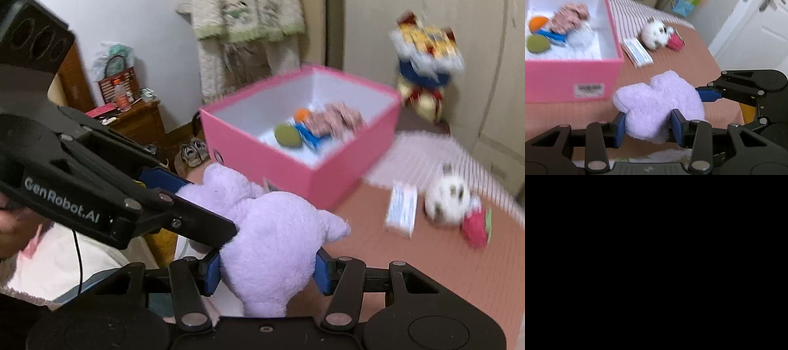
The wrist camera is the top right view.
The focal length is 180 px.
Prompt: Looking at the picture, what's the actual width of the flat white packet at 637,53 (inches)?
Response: About 1.8 in.

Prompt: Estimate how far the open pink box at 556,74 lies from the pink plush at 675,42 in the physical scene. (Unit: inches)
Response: About 13.1 in.

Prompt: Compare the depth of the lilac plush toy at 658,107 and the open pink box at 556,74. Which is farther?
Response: The open pink box.

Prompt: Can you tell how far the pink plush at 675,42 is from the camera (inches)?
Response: About 18.6 in.

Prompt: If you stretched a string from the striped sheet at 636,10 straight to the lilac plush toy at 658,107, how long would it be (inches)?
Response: About 20.2 in.

